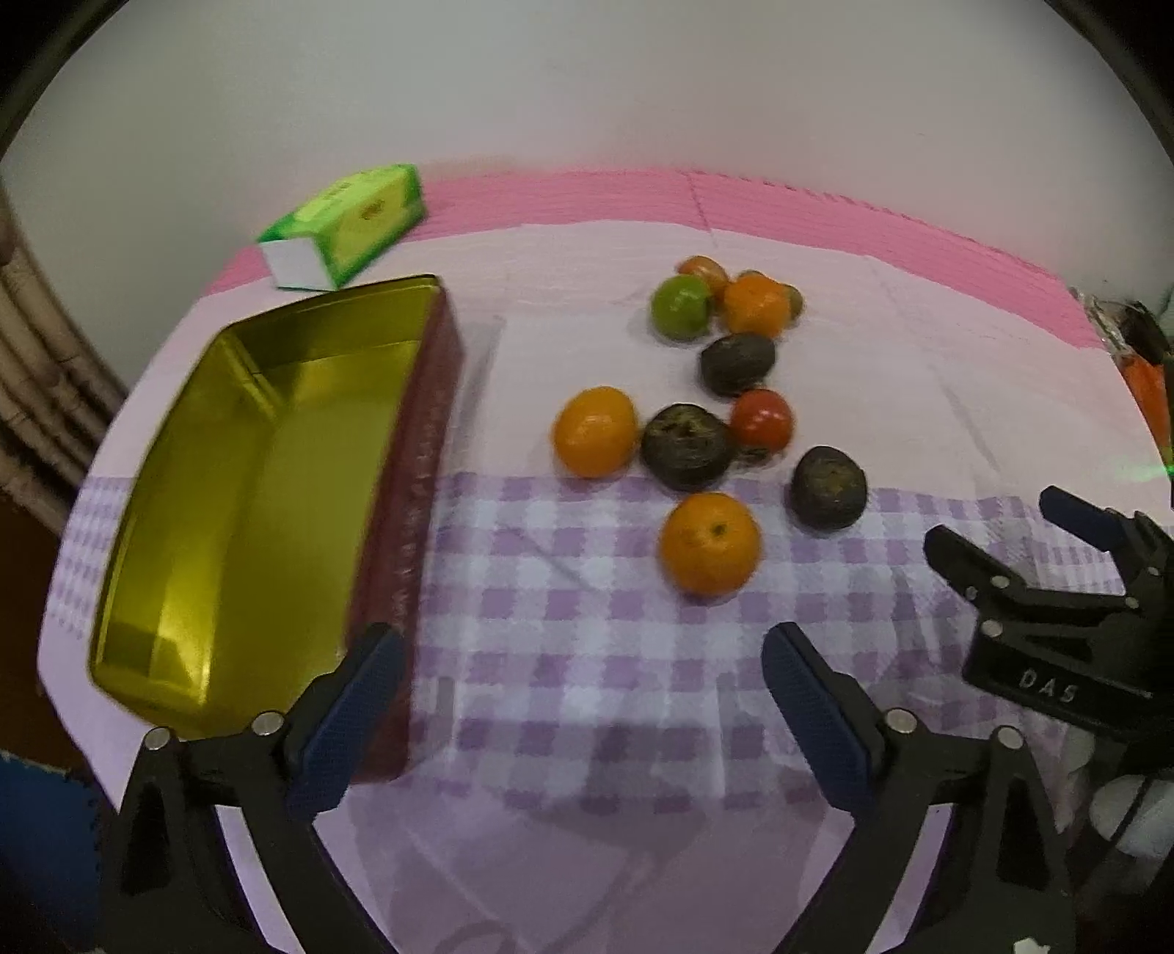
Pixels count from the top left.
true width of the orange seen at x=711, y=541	0.037 m
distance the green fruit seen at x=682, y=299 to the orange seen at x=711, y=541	0.135 m
